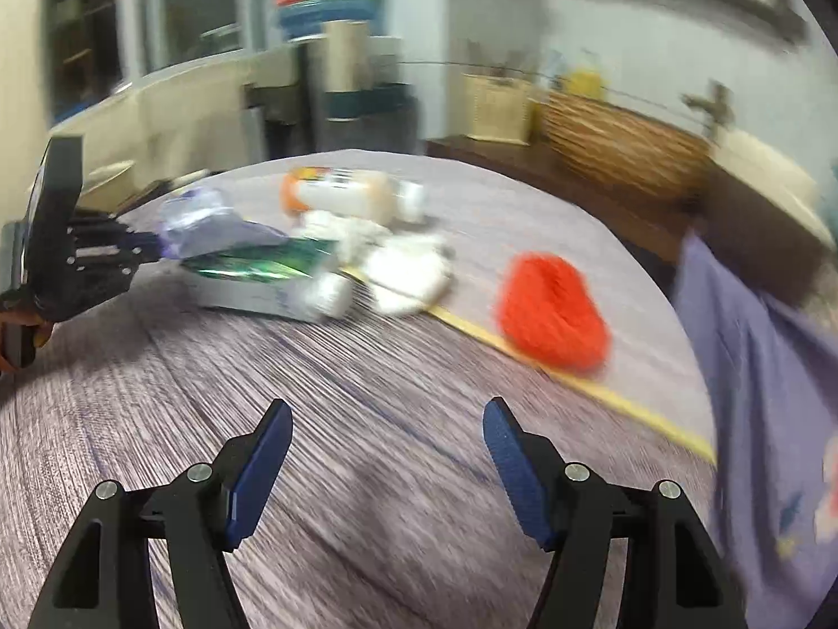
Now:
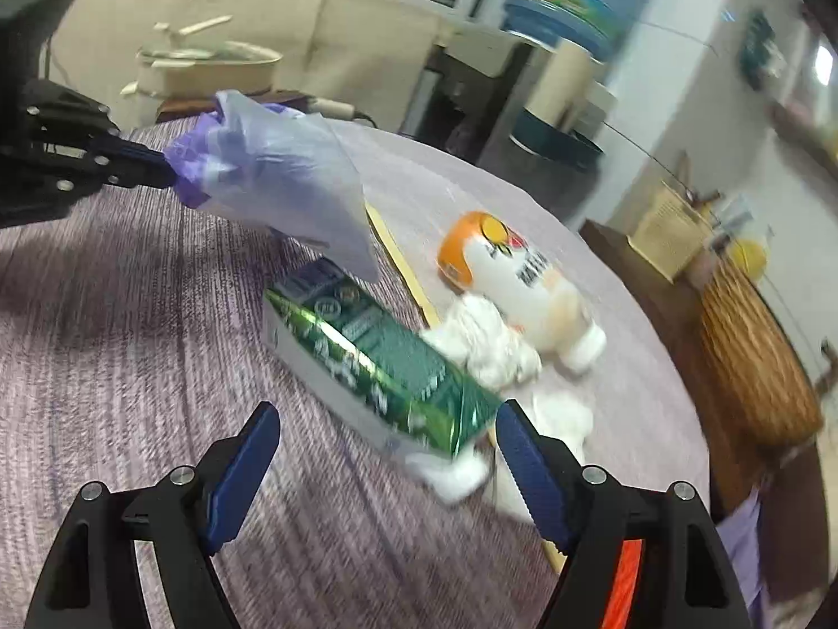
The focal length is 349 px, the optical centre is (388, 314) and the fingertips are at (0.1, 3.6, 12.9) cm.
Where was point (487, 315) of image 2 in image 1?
[322, 217]
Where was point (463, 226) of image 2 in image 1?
[287, 182]
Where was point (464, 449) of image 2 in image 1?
[318, 269]
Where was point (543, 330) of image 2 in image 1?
[369, 206]
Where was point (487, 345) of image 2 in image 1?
[330, 232]
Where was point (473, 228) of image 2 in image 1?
[293, 179]
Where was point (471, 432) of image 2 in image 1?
[318, 258]
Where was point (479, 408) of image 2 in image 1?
[318, 248]
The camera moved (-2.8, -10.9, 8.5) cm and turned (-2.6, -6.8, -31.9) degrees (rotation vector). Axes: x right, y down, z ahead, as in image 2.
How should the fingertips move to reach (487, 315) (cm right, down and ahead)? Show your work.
In image 1: (322, 217)
Lens distortion: small
Without the rotation = (322, 217) rotated by (2.6, 6.8, 31.9) degrees = (427, 192)
Parallax in y = 192 - 315 = -123 px
Pixels from centre = 192 - 314 = -122 px
Depth = (focal length × move down - pixels from centre × move ahead) / parallax = (349 × (-10.9) - (-122) × 8.5) / (-123) = (-3804.1 - (-1037)) / (-123) = -2767.1 / (-123) = 22.5 cm
Right of the camera ≈ 6.5 cm
Down from the camera ≈ 0.0 cm
From the fingertips = (right, down, depth) - fingertips = (6.5, 0.0, 22.5) - (0.1, 3.6, 12.9) = (6.4, -3.6, 9.6) cm
Between the fingers? no
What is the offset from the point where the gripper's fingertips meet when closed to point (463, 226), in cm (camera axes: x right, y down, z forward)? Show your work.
In image 1: (287, 182)
Lens distortion: too large to triangulate
Estimated depth ≈ 23.9 cm
Right of the camera ≈ 5.3 cm
Down from the camera ≈ -6.3 cm
From the fingertips = (right, down, depth) - fingertips = (5.3, -6.3, 23.9) - (0.1, 3.6, 12.9) = (5.2, -9.9, 11.0) cm
Between the fingers? no
